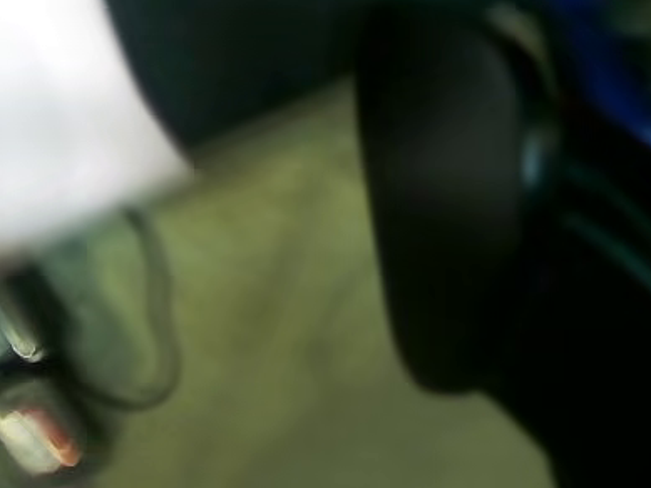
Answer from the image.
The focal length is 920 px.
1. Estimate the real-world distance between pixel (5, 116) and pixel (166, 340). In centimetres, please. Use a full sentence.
The distance of pixel (5, 116) from pixel (166, 340) is about 84.3 centimetres.
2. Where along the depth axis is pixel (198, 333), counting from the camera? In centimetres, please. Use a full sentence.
The camera sees pixel (198, 333) at a depth of 98.4 centimetres.
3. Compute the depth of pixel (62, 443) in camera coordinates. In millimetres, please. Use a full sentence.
Pixel (62, 443) has a depth from the camera of 921 millimetres.
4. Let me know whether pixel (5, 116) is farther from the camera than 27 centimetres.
no
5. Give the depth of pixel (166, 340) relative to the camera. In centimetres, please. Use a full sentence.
The range from the camera to pixel (166, 340) is 98.3 centimetres.
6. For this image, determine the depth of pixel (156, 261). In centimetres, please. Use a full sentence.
From where the picture was taken, pixel (156, 261) is about 94.2 centimetres away.
